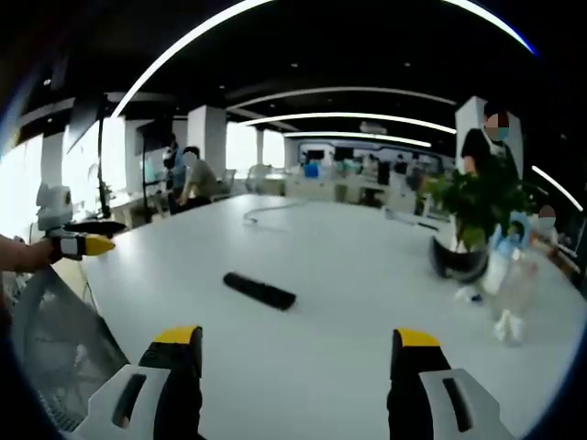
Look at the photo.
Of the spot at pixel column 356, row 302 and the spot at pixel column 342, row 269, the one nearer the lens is the spot at pixel column 356, row 302.
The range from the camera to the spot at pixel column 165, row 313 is 260 mm.
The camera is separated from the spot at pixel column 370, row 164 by 4110 mm.
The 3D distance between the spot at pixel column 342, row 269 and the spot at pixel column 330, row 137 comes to 5587 mm.
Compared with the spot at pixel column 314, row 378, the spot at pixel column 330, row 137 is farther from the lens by 4900 mm.
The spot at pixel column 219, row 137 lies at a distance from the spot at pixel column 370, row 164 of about 3355 mm.
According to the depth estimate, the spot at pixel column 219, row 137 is 3268 mm from the camera.
